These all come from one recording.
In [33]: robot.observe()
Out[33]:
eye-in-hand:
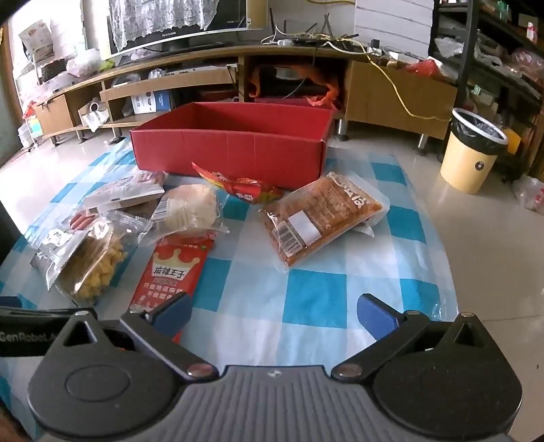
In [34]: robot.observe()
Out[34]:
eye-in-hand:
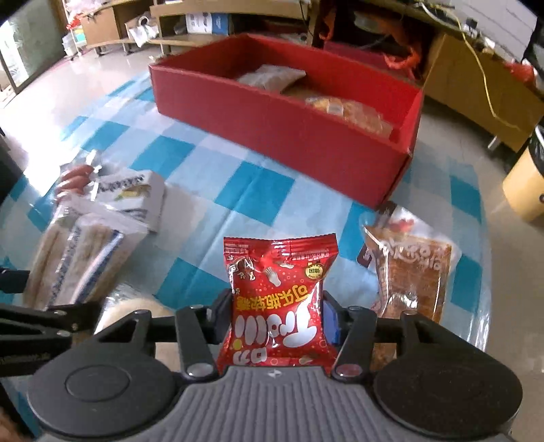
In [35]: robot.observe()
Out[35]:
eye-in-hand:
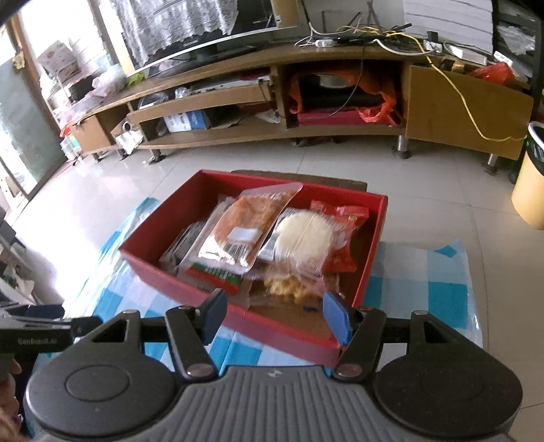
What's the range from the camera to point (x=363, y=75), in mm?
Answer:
636 mm
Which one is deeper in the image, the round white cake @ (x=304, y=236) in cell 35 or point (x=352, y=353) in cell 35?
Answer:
the round white cake @ (x=304, y=236) in cell 35
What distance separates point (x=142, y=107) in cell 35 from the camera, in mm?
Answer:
877 mm
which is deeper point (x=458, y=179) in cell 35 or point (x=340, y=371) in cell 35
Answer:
point (x=458, y=179) in cell 35
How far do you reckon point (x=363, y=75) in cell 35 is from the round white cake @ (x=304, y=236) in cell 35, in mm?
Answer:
691 mm
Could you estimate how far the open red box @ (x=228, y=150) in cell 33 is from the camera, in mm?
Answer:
295 mm
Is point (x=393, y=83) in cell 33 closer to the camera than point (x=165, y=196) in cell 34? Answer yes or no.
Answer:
no
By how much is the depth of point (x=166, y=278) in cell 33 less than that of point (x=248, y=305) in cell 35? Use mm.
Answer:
36 mm
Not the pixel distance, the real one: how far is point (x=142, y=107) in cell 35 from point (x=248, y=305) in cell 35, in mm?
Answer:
1032 mm
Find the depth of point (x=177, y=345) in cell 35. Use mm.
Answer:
66 mm
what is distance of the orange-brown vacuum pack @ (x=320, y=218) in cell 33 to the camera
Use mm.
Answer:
252 mm
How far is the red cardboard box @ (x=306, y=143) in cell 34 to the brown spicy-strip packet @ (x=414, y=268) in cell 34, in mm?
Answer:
129 mm
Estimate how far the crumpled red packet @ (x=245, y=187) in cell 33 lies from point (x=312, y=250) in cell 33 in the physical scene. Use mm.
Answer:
89 mm
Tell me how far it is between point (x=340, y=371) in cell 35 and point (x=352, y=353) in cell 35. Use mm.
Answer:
9 mm
